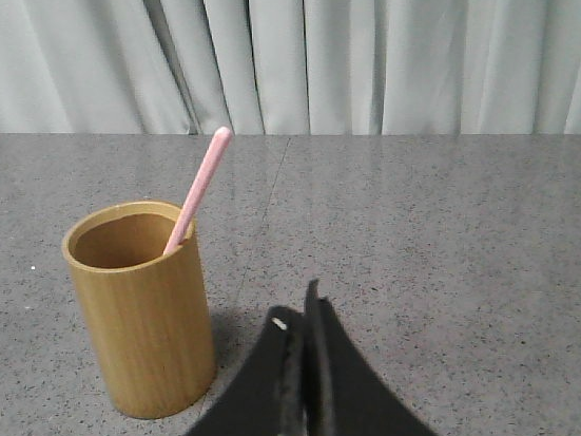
Give me the side offset to the chopstick at <198, 185>, measured from the fingertips. Use cm.
Answer: Something like 5.7 centimeters left.
Is the chopstick at <198, 185> beyond where the jaws end up after a 8 centimeters advance along their pointing direction? Write 1 for yes and 0 for no.
Answer: 1
